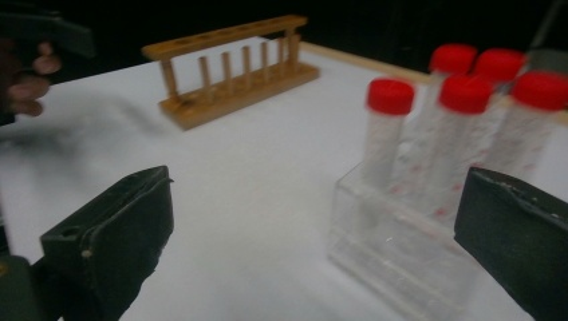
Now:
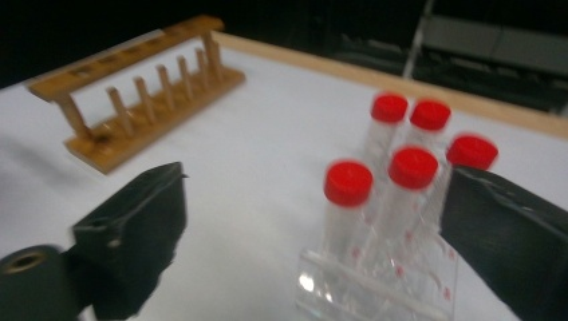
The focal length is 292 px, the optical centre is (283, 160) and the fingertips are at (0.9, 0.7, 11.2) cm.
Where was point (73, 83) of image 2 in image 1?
[174, 50]
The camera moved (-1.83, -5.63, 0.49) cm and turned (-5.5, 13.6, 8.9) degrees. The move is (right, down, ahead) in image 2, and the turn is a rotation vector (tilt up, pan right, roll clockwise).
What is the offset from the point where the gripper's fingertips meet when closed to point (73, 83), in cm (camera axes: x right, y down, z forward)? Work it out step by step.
In image 1: (174, 50)
Lens distortion: small
Corrected for the turn = (174, 50) rotated by (5.5, -13.6, -8.9) degrees = (56, 26)
Disparity in y = 26 - 83 = -57 px
Pixels from centre = 26 - 160 = -134 px
Depth = (focal length * move down - pixels from centre * move ahead) / disparity = (292 * (-5.63) - (-134) * 0.49) / (-57) = (-1643.96 - (-65.66)) / (-57) = -1578.3 / (-57) = 27.7 cm
Right of the camera: about -20.1 cm
Down from the camera: about -7.4 cm
From the fingertips = (right, down, depth) - fingertips = (-20.1, -7.4, 27.7) - (0.9, 0.7, 11.2) = (-21.0, -8.1, 16.5) cm
Would closing now pinch that exact spot? no
